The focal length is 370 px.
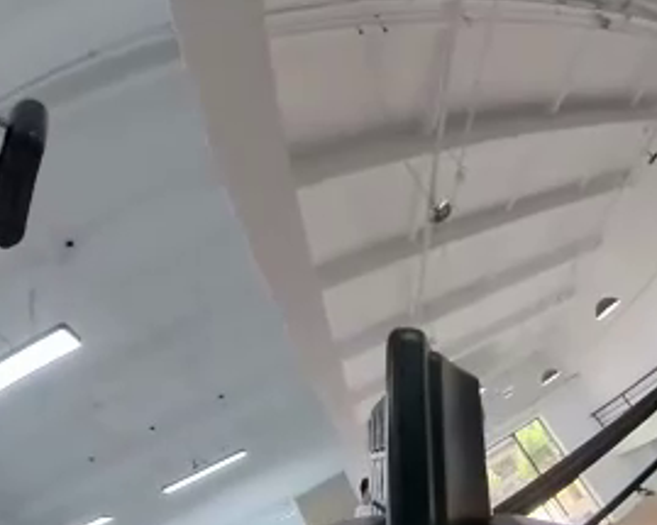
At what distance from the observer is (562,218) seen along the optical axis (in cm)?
502.1

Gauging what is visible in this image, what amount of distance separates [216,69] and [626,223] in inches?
276.25

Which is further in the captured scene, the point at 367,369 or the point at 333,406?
the point at 367,369

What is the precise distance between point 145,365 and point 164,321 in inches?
27.17

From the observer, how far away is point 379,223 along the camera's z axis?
12.802 ft

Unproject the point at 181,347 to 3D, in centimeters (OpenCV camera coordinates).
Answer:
(-157.3, 84.6, 392.3)

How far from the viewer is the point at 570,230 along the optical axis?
17.531 ft

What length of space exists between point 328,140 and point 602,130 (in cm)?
359.3

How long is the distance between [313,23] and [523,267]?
16.975ft

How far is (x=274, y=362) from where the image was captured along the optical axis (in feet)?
15.506

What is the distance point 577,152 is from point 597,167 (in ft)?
2.449

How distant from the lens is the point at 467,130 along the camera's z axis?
123.31 inches

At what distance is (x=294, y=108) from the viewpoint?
2.674 m

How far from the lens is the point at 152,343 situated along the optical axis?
12.135 ft

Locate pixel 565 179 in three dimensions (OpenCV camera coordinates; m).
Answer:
(3.168, -1.297, 4.429)

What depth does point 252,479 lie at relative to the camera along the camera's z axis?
17.100 feet

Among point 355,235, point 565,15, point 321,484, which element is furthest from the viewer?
point 321,484

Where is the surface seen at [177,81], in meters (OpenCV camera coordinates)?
(-0.939, -1.083, 2.240)

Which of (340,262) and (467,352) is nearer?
(340,262)

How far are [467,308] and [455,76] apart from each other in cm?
389.7

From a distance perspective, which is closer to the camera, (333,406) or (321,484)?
(333,406)

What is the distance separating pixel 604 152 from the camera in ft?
13.839

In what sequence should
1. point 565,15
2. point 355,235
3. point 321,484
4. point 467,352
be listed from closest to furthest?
point 565,15, point 355,235, point 321,484, point 467,352
